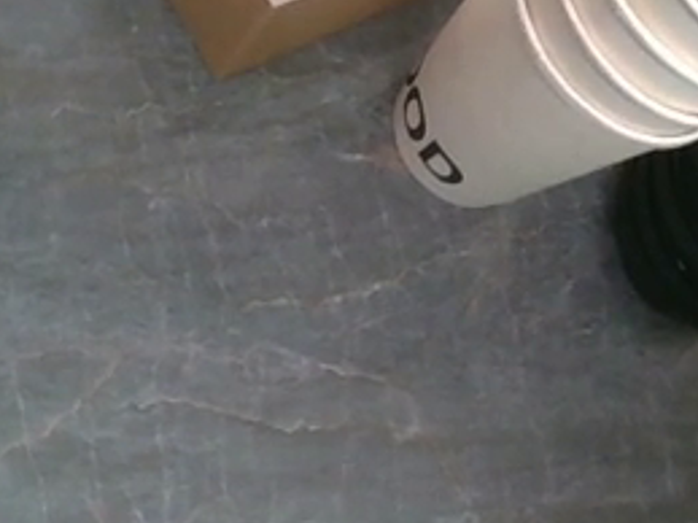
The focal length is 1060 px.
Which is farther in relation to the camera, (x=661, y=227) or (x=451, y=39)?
(x=661, y=227)

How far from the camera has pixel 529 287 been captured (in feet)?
1.343

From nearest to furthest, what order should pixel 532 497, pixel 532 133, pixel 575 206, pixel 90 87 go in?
pixel 532 133 → pixel 90 87 → pixel 532 497 → pixel 575 206

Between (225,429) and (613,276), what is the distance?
174mm

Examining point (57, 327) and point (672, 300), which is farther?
point (672, 300)

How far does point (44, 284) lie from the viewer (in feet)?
1.111

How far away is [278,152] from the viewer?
38.2 centimetres

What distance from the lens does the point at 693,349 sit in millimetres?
434

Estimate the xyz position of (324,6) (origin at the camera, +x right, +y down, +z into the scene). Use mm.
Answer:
(-7, -85, 359)

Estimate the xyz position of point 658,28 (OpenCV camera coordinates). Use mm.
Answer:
(79, -59, 265)

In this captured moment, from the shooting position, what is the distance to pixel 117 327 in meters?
0.344

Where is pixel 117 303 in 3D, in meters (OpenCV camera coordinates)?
(-0.073, 0.014, 0.346)

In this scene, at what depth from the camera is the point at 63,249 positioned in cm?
34.4

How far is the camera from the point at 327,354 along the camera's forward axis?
0.369 metres

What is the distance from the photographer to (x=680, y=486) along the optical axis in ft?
1.357

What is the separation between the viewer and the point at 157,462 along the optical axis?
338 millimetres

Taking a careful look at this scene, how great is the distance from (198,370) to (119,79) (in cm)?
10.1

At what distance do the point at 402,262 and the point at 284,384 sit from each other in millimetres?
65

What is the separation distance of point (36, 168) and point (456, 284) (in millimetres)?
152

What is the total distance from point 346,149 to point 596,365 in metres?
0.130

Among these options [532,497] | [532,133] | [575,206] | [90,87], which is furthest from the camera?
[575,206]

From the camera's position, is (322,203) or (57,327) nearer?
(57,327)

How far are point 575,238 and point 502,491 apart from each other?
0.108m
